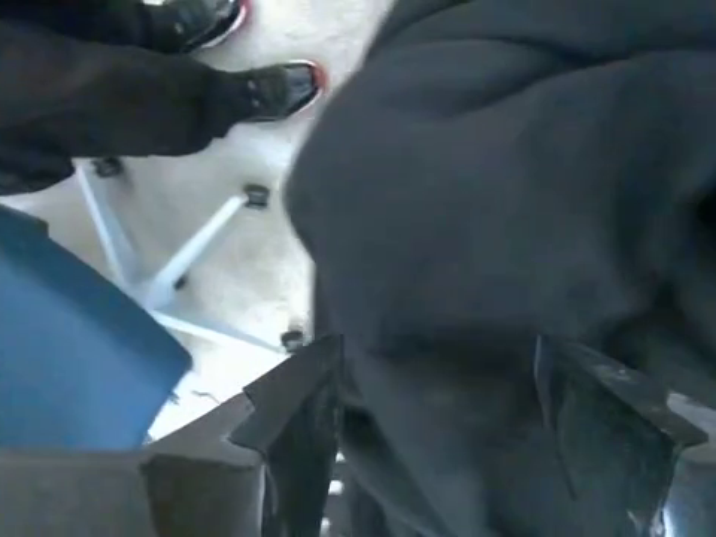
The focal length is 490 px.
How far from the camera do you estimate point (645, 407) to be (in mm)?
66

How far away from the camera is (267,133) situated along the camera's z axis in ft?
3.34

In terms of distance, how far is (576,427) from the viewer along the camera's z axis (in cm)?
8.3

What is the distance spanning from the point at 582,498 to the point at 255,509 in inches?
2.28

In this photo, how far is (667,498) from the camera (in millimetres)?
60

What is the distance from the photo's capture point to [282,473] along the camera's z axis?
0.219 ft

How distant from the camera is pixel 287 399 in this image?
73 millimetres

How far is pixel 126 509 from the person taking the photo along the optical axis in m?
0.04

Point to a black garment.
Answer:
(582, 194)

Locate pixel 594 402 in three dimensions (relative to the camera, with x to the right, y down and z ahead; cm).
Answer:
(3.9, 2.2, 7.6)

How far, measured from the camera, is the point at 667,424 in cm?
6.1

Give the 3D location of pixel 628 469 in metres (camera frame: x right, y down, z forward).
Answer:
(0.040, 0.030, 0.068)
